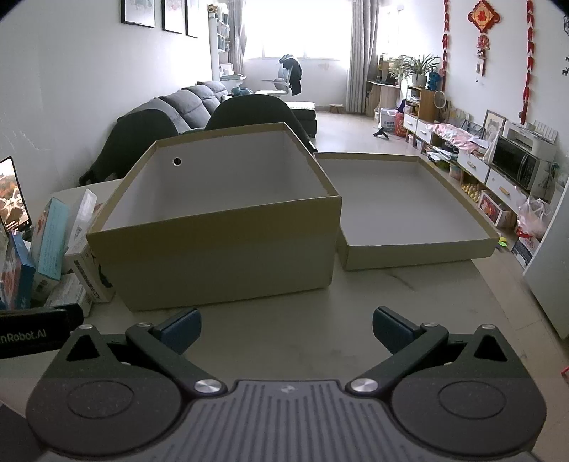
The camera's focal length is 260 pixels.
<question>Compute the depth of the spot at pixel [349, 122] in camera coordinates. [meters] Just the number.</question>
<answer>3.85</answer>
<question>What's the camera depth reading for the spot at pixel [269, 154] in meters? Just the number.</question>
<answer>0.46</answer>
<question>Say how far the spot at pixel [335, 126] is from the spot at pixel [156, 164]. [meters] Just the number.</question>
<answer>3.70</answer>
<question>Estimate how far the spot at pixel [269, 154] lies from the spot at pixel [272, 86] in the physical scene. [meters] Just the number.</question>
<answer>4.29</answer>
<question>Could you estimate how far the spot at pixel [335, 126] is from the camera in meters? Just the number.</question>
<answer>3.60</answer>
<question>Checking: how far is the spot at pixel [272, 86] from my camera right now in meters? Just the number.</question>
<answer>3.92</answer>
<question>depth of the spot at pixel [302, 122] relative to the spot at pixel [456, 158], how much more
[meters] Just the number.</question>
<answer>0.81</answer>
